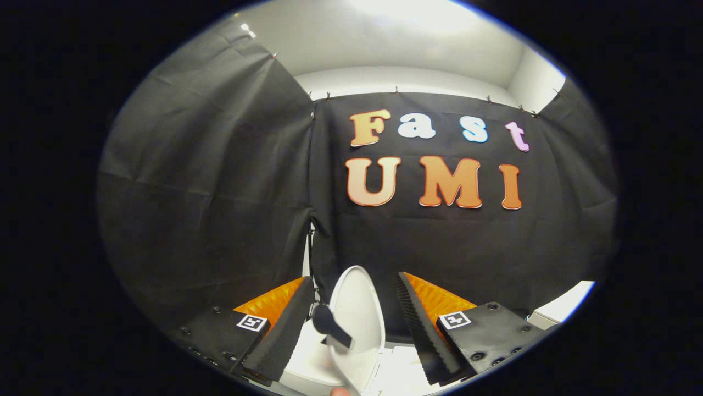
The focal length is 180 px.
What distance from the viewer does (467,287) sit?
2.654 feet

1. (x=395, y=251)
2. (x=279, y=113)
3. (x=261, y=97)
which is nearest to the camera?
(x=261, y=97)

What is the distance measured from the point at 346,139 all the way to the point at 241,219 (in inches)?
34.55

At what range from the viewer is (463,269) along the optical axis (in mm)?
840

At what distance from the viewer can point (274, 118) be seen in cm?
78.4

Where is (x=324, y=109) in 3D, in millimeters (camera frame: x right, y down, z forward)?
(-250, -827, 1200)

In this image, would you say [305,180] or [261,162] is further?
[305,180]

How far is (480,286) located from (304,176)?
1430 mm

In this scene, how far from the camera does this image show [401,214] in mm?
1012

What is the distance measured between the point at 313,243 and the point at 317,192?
408mm

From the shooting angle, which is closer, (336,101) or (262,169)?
(262,169)

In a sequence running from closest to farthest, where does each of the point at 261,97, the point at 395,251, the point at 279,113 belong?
the point at 261,97, the point at 279,113, the point at 395,251

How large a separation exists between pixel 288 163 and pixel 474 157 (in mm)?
1124

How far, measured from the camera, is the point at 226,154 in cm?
53.3

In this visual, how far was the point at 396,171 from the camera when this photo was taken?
103.9cm

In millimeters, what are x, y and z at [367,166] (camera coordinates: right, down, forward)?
(70, -250, 1099)

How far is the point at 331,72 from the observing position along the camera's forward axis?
136.1 cm

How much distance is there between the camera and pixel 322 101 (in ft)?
3.992

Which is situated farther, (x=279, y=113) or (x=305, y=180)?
(x=305, y=180)

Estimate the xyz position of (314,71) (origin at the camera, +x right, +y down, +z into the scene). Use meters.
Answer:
(-0.484, -1.697, 1.438)

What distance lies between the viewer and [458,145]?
91.2cm

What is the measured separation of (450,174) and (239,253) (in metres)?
1.182

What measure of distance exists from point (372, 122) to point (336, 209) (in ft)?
2.401
